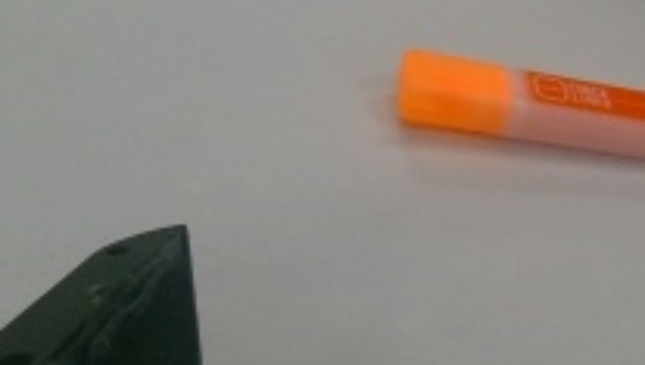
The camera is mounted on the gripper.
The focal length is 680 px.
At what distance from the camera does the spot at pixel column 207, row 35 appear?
Depth: 26.3 centimetres.
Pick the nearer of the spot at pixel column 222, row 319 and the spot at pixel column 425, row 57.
I'd say the spot at pixel column 222, row 319.
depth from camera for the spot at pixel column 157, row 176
I'd say 21.0 centimetres.
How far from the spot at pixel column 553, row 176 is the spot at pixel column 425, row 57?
roughly 6.0 centimetres
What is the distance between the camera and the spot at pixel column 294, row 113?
That's 23.6 centimetres.
